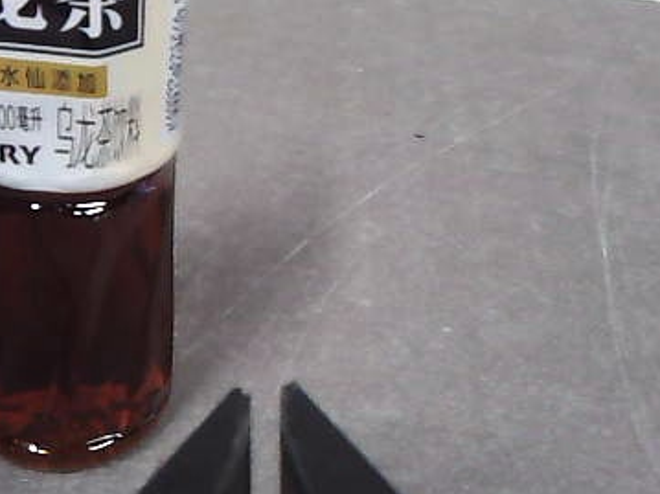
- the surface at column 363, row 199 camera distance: 384 millimeters
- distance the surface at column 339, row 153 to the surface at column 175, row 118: 222 millimeters
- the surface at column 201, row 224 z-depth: 349 millimeters
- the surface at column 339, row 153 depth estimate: 416 millimeters
